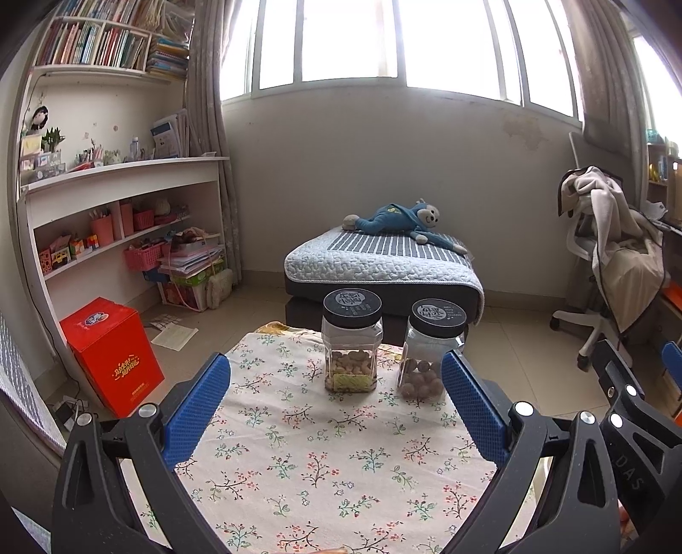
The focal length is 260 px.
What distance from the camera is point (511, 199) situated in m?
1.018

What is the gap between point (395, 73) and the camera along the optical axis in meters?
0.920

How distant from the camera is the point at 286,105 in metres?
1.078

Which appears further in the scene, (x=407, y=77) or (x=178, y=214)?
(x=178, y=214)

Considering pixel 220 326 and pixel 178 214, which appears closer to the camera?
pixel 220 326

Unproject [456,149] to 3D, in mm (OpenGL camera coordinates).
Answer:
(549, 607, -1002)

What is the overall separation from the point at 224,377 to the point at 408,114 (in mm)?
1255

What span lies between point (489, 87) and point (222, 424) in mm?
1604

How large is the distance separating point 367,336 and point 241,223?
121.1 centimetres

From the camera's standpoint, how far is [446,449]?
0.313 metres

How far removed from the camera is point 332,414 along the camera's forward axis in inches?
15.38

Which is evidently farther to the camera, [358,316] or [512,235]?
[512,235]

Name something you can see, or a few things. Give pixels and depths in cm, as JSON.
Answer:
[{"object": "flowered worktop", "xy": [324, 464], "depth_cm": 30.7}]

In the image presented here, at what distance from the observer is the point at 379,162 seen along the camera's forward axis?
1.109 meters

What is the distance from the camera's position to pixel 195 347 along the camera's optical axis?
0.941 metres

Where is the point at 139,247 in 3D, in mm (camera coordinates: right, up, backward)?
(-980, 172, -1037)

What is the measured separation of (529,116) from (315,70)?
3.595 ft

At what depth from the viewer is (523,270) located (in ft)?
3.700
